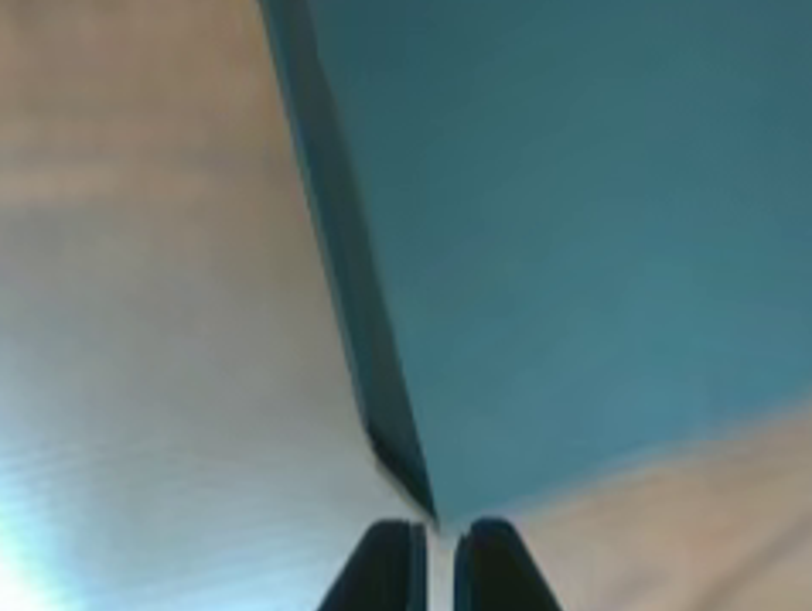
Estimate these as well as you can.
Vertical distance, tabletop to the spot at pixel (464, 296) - 8.6 centimeters.
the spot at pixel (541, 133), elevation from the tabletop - 8.6 centimeters.
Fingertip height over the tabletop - 29.2 centimeters.
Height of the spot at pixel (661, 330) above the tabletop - 8.5 centimeters.
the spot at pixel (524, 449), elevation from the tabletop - 8.6 centimeters.
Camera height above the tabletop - 38.1 centimeters.
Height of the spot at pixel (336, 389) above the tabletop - 0.0 centimeters.
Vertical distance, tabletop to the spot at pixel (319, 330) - 0.0 centimeters.
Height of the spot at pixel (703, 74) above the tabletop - 8.5 centimeters.
